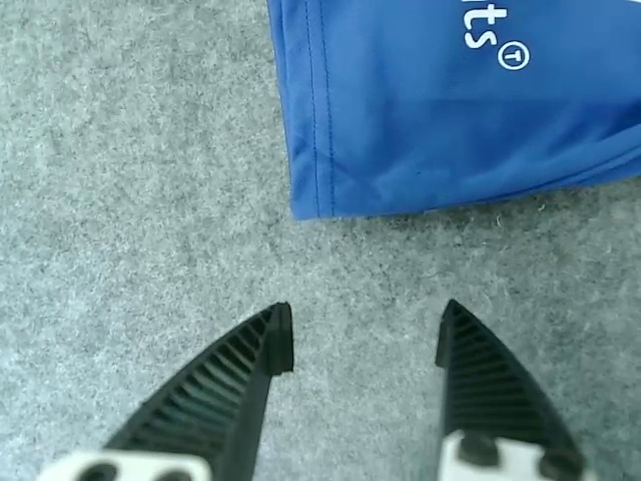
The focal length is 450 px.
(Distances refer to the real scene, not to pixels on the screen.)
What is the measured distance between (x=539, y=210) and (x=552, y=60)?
6.2 cm

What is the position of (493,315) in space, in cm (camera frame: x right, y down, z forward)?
(7.8, 3.3, 20.4)

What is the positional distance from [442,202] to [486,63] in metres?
0.060

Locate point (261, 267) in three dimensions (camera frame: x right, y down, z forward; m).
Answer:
(-0.028, 0.012, 0.217)

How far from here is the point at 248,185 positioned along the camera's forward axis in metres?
0.216

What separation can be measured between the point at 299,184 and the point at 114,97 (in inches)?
4.12

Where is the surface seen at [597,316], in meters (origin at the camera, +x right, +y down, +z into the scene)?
(0.121, 0.033, 0.198)

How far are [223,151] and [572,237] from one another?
162 mm

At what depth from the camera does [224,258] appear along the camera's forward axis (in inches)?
8.62

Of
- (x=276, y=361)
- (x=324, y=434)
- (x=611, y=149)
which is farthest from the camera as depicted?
(x=324, y=434)

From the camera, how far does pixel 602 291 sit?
197 mm

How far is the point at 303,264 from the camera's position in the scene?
0.214m

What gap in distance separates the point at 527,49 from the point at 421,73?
1.73 inches

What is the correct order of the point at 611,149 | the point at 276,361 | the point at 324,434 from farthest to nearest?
the point at 324,434 → the point at 611,149 → the point at 276,361

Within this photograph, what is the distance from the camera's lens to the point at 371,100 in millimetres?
192

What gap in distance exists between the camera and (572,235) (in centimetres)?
19.8

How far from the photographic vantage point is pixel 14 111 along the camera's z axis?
0.230 metres

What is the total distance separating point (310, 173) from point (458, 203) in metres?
0.064

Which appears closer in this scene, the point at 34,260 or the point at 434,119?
the point at 434,119

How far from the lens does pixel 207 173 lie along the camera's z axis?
0.714ft

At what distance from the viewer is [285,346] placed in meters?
0.123

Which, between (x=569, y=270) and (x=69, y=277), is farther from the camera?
(x=69, y=277)

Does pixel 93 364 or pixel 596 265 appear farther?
pixel 93 364
